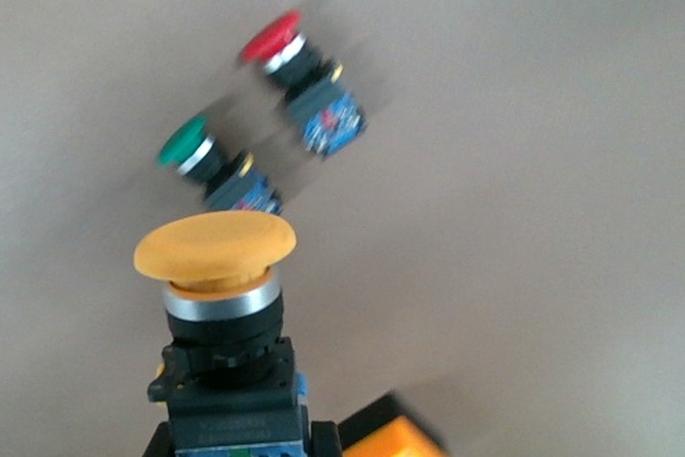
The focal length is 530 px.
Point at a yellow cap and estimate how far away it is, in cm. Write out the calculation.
Pixel: (215, 252)
Opposite edges: (135, 251), (290, 251)
Size in the image = 290 - 135 = 155 px
True size ≈ 3.8 cm
Distance = focal length × true size / size in the image = 530 × 3.8 / 155 = 13.0 cm
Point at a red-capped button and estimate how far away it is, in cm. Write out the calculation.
Pixel: (279, 33)
Opposite edges: (245, 61), (300, 17)
Size in the image = √((300 - 245)² + (61 - 17)²) = 70 px
True size ≈ 3.9 cm
Distance = focal length × true size / size in the image = 530 × 3.9 / 70 = 29.5 cm
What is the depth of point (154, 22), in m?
0.31
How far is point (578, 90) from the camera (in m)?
0.33
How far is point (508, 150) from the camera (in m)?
0.35
